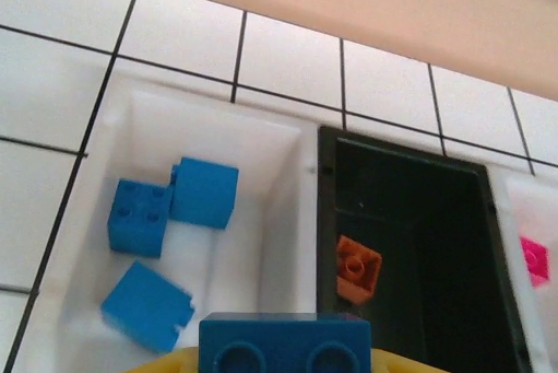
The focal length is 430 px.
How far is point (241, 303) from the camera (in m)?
0.279
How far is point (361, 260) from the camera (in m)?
0.295
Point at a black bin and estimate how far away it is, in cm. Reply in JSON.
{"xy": [441, 310], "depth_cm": 29.1}
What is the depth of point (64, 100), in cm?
31.5
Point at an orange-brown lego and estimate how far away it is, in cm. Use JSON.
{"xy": [359, 264], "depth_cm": 28.7}
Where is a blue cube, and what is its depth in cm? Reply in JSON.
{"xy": [204, 185], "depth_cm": 27.4}
